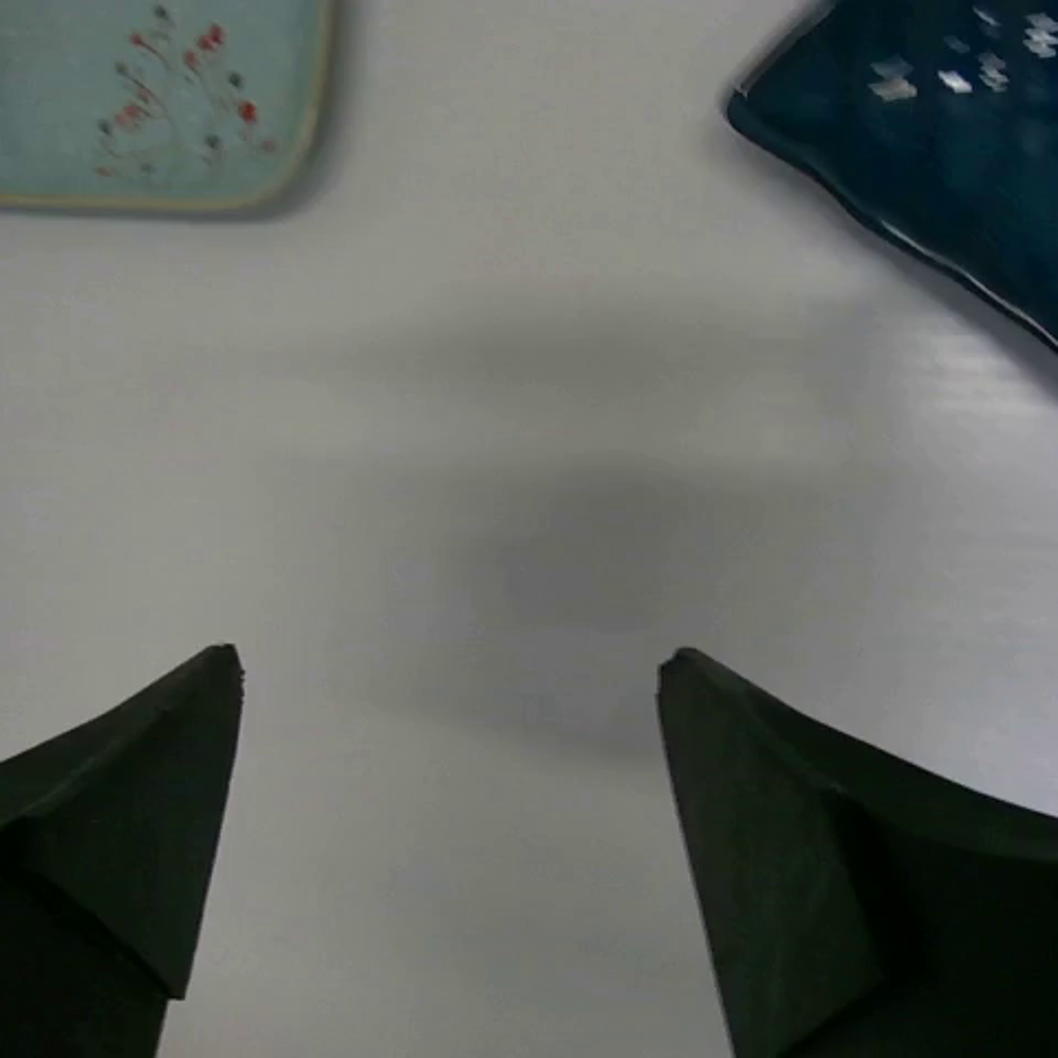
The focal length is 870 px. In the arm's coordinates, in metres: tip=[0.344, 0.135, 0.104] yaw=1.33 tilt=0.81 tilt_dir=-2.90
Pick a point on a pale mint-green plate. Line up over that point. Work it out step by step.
Pale mint-green plate: at (69, 104)
Where the gripper would land: (626, 555)
Gap right in the image ≈ -0.193 m
Gap up in the image ≈ 0.146 m
Image right, in the arm's axes = (cos(yaw), sin(yaw)) = (cos(1.33), sin(1.33)) = (0.238, 0.971)
Image up, in the arm's axes = (-sin(yaw), cos(yaw)) = (-0.971, 0.238)
Move = gap right × image right + gap up × image up = -0.193 × (0.238, 0.971) + 0.146 × (-0.971, 0.238) = (-0.188, -0.153) m
New position = tip + move = (0.344, 0.135) + (-0.188, -0.153) = (0.156, -0.018) m
Length of the move = √((-0.188)² + (-0.153)²) = 0.242 m
Lined up already (within 0.02 m)? 0.242 ≥ 0.02, so no
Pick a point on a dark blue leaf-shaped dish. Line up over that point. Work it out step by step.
Dark blue leaf-shaped dish: at (981, 131)
Where the gripper would land: (626, 555)
Gap right in the image ≈ 0.081 m
Gap up in the image ≈ 0.101 m
Image right, in the arm's axes = (cos(yaw), sin(yaw)) = (cos(1.33), sin(1.33)) = (0.238, 0.971)
Image up, in the arm's axes = (-sin(yaw), cos(yaw)) = (-0.971, 0.238)
Move = gap right × image right + gap up × image up = 0.081 × (0.238, 0.971) + 0.101 × (-0.971, 0.238) = (-0.079, 0.103) m
New position = tip + move = (0.344, 0.135) + (-0.079, 0.103) = (0.265, 0.238) m
Length of the move = √((-0.079)² + 0.103²) = 0.130 m
Lined up already (within 0.02 m)? 0.130 ≥ 0.02, so no
